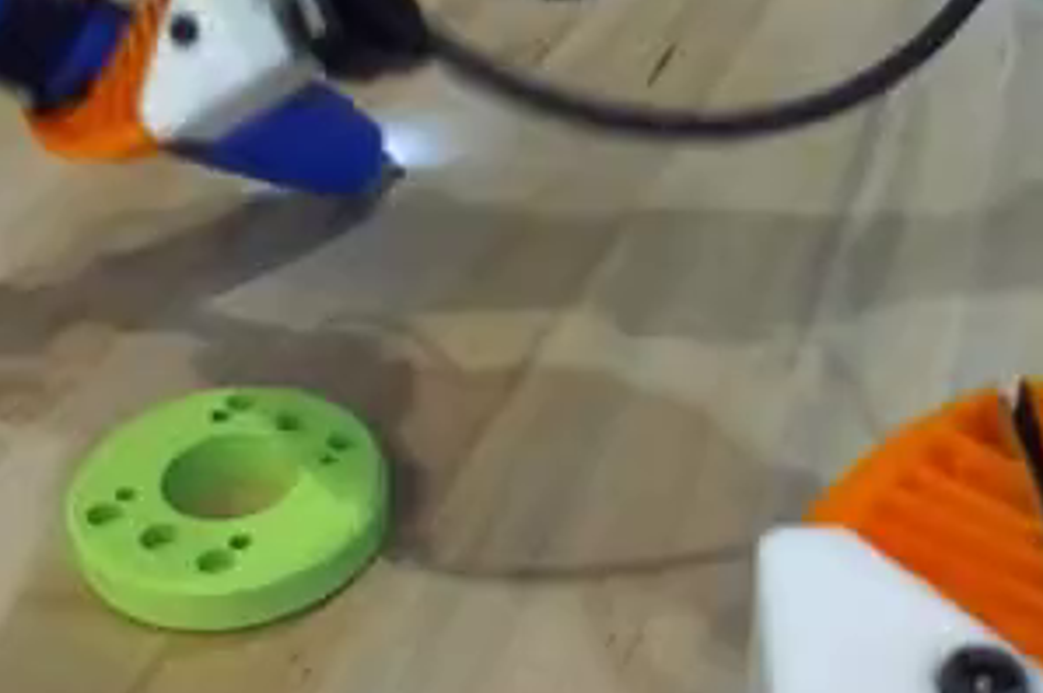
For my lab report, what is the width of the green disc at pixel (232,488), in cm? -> Approximately 8.6 centimeters.
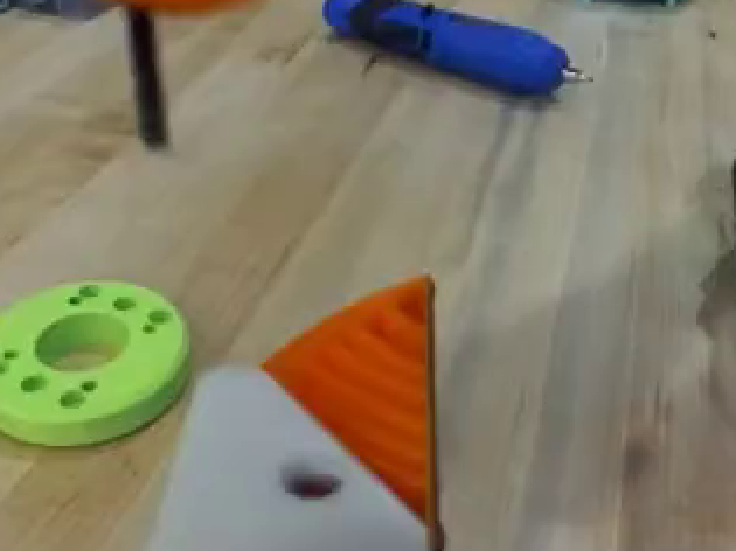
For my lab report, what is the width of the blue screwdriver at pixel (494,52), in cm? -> Approximately 4.3 centimeters.
